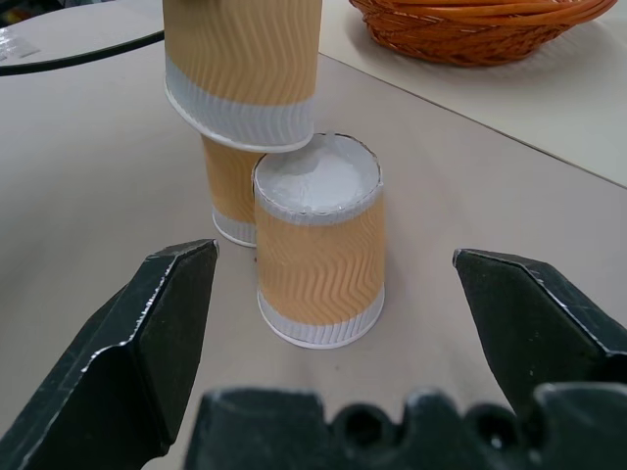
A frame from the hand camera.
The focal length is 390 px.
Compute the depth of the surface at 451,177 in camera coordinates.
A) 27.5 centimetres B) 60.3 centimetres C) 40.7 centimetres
A
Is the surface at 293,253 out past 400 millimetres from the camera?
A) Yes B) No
B
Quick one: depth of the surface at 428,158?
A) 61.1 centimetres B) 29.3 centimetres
B
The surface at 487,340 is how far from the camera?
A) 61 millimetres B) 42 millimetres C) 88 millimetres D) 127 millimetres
C
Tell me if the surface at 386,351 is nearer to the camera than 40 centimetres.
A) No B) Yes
B
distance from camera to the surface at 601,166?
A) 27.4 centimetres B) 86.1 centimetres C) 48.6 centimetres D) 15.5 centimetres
A
